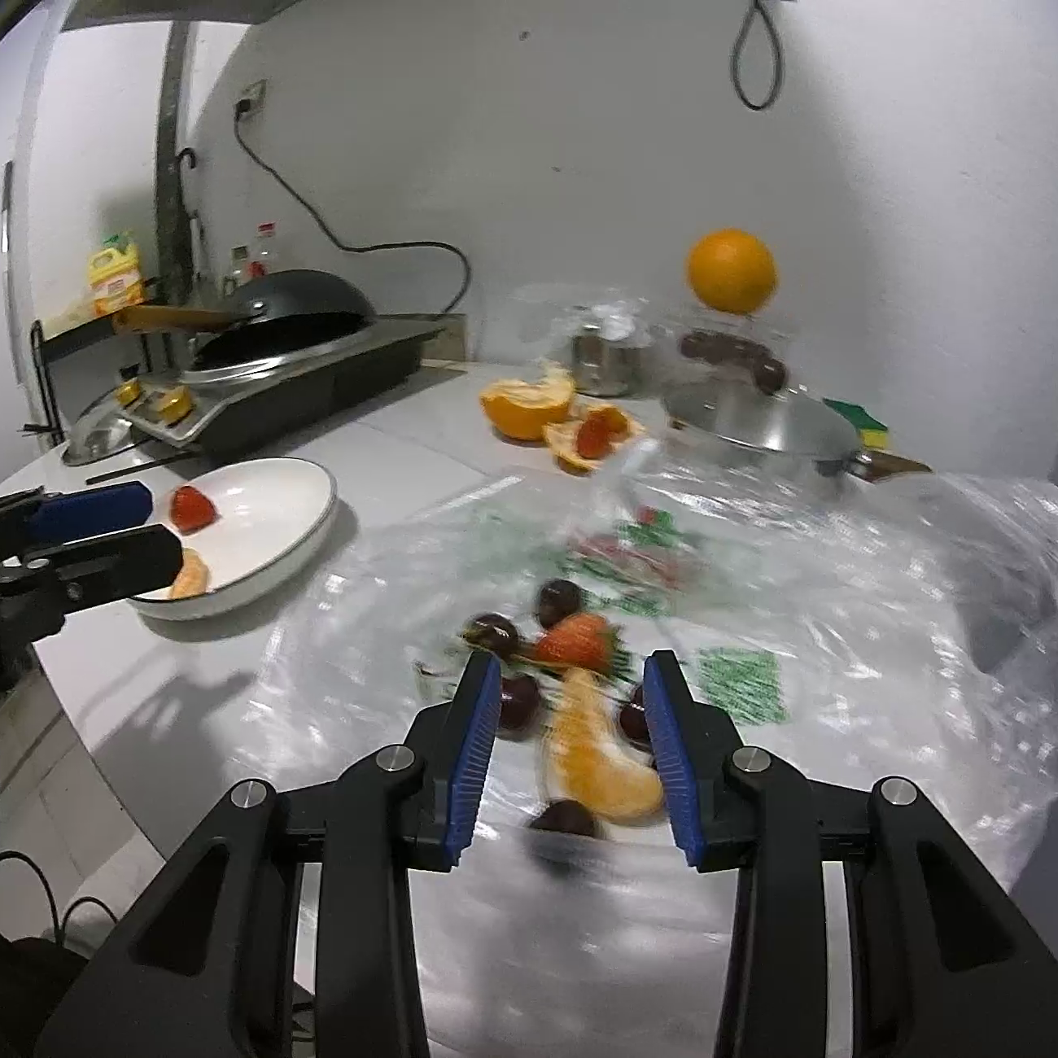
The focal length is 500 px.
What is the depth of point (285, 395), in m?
0.447
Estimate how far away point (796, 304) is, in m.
0.541
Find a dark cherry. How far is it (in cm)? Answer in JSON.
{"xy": [490, 633], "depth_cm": 22.6}
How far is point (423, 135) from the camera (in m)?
0.578
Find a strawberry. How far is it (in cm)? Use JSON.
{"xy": [585, 640], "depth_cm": 22.0}
